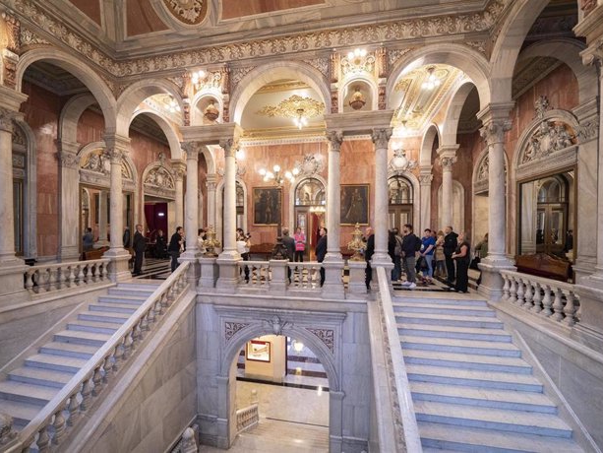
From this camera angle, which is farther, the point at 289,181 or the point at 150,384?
the point at 289,181

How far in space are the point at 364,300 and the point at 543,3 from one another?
233 inches

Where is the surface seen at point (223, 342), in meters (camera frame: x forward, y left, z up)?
(6.58, 1.72, -2.56)

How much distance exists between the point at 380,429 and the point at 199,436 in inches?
196

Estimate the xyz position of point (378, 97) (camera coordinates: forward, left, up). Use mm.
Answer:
(6383, -1663, 2780)

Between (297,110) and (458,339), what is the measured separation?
340 inches

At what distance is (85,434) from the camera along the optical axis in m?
4.00

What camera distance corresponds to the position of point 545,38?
19.3ft

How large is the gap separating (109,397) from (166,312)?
5.66ft

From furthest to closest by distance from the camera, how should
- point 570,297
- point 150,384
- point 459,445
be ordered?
point 150,384
point 570,297
point 459,445

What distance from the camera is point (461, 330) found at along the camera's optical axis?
4.80 m

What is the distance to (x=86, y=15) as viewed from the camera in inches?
273

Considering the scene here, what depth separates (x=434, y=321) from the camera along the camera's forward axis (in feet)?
16.7

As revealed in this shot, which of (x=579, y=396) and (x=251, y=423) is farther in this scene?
(x=251, y=423)

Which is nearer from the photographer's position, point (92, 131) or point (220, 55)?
point (220, 55)

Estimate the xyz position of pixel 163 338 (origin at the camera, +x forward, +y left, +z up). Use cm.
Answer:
(556, 257, -209)

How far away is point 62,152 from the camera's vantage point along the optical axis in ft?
28.9

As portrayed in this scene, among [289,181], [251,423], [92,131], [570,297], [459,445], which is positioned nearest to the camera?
[459,445]

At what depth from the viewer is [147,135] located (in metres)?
12.2

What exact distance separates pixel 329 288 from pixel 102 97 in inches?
292

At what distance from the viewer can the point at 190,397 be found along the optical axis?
6356 millimetres

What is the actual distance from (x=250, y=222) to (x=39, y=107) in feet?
25.7

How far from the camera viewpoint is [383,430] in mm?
3215
